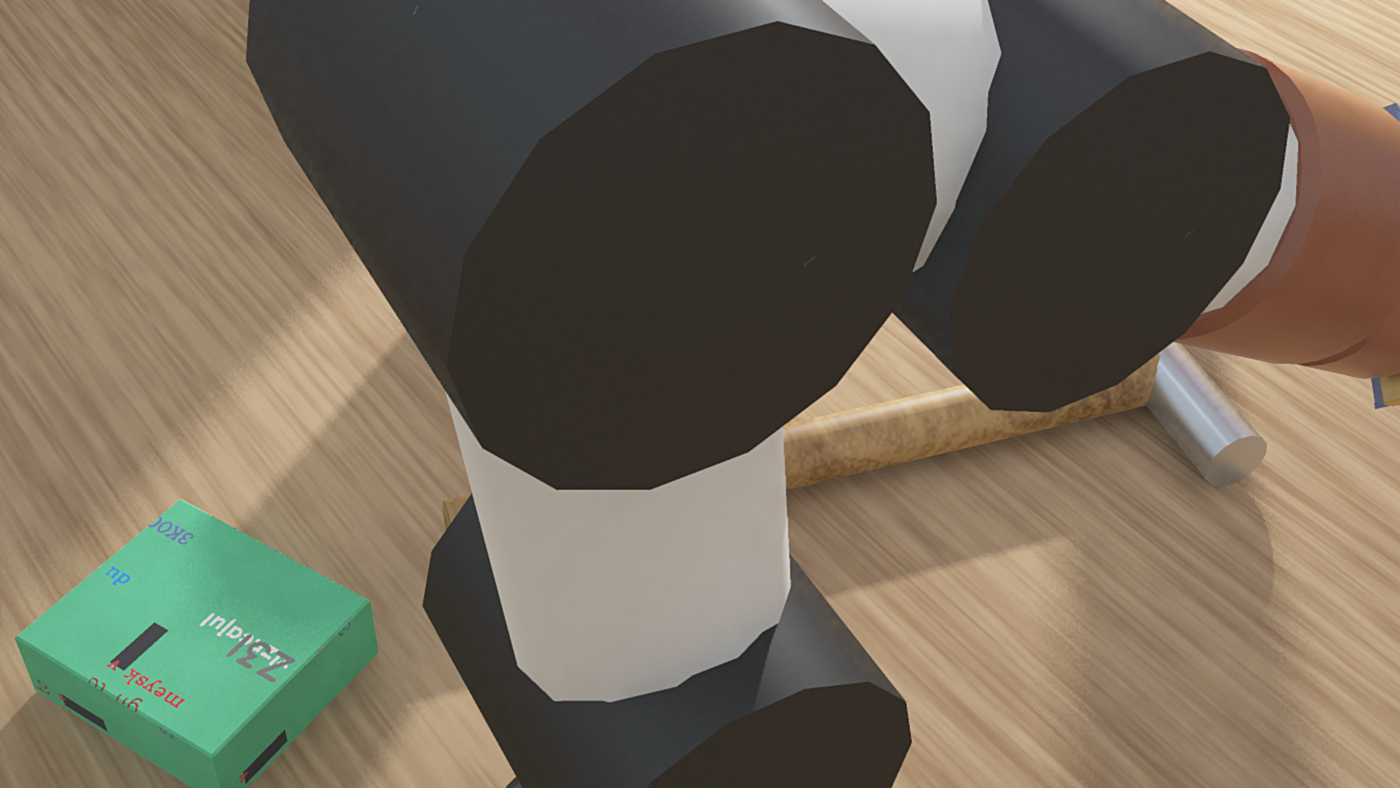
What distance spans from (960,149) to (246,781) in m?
0.335

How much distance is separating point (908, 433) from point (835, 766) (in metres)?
0.265

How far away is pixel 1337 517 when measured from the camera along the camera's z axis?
2.038 feet

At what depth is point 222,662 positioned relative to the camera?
1.690ft

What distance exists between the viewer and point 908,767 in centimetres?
53.0

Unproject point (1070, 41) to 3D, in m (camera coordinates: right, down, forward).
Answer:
(0.069, -0.066, 0.299)

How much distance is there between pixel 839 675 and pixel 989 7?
0.143 meters

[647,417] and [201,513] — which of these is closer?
[647,417]

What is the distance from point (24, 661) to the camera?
20.80 inches

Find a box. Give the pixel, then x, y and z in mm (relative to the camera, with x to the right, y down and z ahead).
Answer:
(200, 648), at (-161, 82, 519)

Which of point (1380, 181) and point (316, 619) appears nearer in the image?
point (1380, 181)

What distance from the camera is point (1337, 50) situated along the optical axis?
885 mm

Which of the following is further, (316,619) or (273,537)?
(273,537)

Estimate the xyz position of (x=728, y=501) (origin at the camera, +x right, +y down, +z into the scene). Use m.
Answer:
(0.005, 0.021, 0.308)

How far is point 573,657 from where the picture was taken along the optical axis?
336 millimetres

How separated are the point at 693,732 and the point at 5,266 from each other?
498 millimetres

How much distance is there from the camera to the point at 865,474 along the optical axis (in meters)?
0.629

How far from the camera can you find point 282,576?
0.543m
